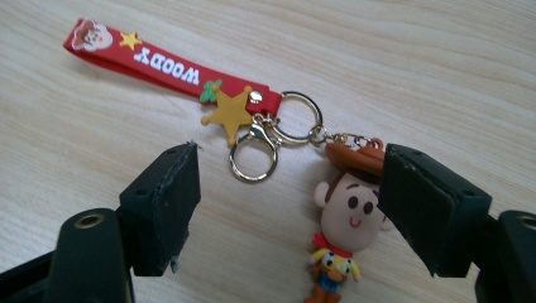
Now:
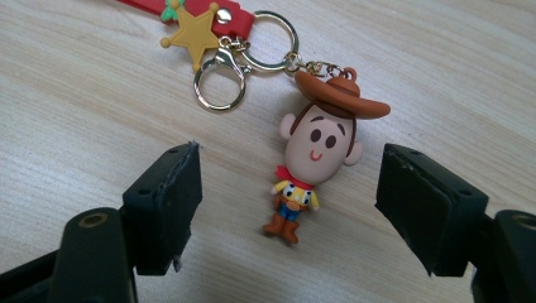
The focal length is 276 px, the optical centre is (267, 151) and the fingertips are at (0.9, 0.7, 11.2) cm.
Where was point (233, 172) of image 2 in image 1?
[268, 242]
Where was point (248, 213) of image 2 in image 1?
[286, 286]
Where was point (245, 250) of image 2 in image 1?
out of view
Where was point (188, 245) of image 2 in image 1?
out of view
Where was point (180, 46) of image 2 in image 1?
[217, 123]
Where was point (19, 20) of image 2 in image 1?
[74, 106]
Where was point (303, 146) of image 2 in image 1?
[340, 213]
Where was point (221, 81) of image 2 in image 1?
[254, 153]
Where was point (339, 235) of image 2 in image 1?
out of view
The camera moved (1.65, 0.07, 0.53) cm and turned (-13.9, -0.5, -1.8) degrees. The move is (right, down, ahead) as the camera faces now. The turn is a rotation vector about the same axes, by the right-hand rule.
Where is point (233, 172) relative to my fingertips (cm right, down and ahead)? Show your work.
Same point in image 1: (268, 242)
Lens distortion: small
Without the rotation = (268, 242) rotated by (13.9, 0.5, 1.8) degrees = (269, 172)
Disparity in x = 269 - 233 = 36 px
Pixels from centre = 269 - 267 = 2 px
Depth = (focal length × move right - pixels from centre × move ahead) / disparity = (276 × 1.65 - 2 × 0.53) / 36 = (455.4 - 1.06) / 36 = 454.34 / 36 = 12.6 cm
Right of the camera = (x - centre x) × depth / focal length = (233 - 267) × 12.6 / 276 = -1.6 cm
Down from the camera = (y - centre y) × depth / focal length = (172 - 151) × 12.6 / 276 = 1.0 cm
Offset = (right, down, depth) - fingertips = (-1.6, 1.0, 12.6) - (0.9, 0.7, 11.2) = (-2.5, 0.3, 1.4) cm
Between the fingers? maybe
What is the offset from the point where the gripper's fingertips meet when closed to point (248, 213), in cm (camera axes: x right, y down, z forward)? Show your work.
Same point in image 1: (286, 286)
Lens distortion: small
Without the rotation = (286, 286) rotated by (13.9, 0.5, 1.8) degrees = (284, 211)
Disparity in x = 284 - 248 = 36 px
Pixels from centre = 284 - 267 = 17 px
Depth = (focal length × move right - pixels from centre × move ahead) / disparity = (276 × 1.65 - 17 × 0.53) / 36 = (455.4 - 9.01) / 36 = 446.39 / 36 = 12.4 cm
Right of the camera = (x - centre x) × depth / focal length = (248 - 267) × 12.4 / 276 = -0.9 cm
Down from the camera = (y - centre y) × depth / focal length = (213 - 151) × 12.4 / 276 = 2.8 cm
Offset = (right, down, depth) - fingertips = (-0.9, 2.8, 12.4) - (0.9, 0.7, 11.2) = (-1.8, 2.1, 1.2) cm
Between the fingers? no
